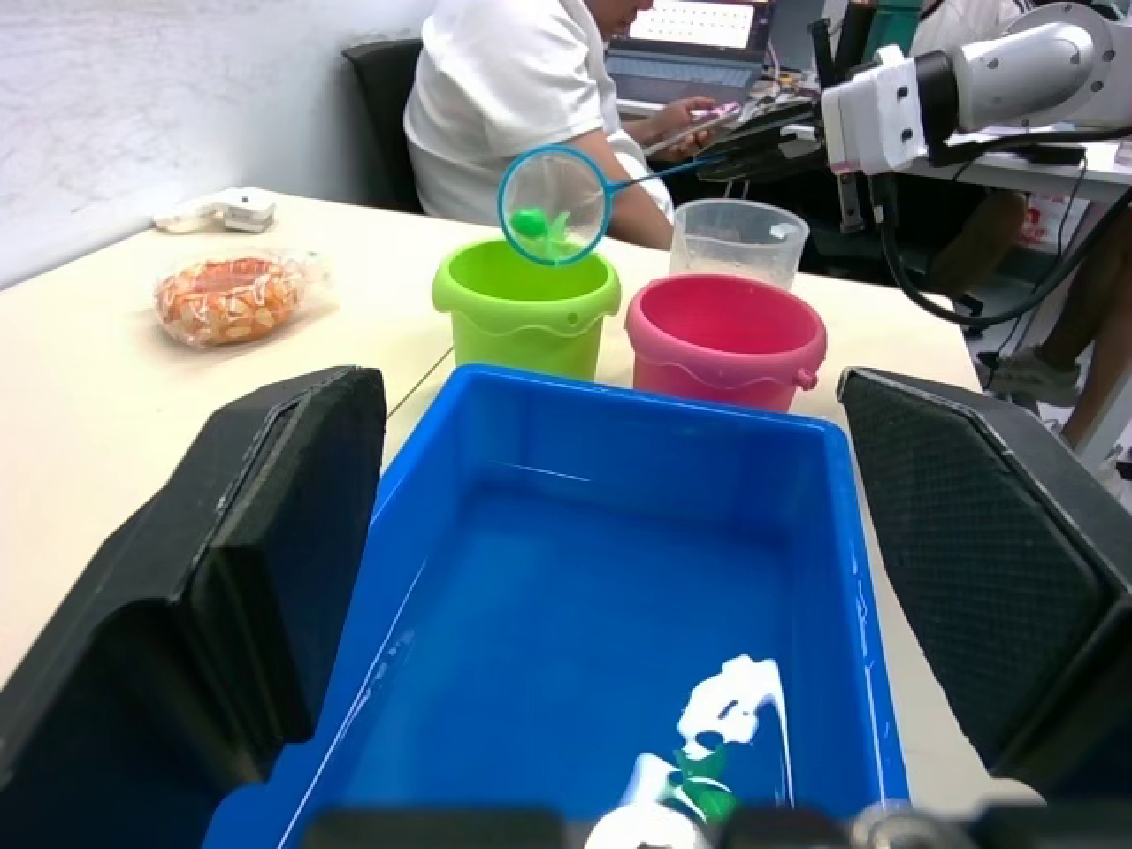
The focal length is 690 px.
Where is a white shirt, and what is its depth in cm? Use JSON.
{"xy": [513, 80], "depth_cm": 83.0}
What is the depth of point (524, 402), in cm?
33.0
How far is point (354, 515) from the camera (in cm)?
8.3
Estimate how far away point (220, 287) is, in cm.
49.1
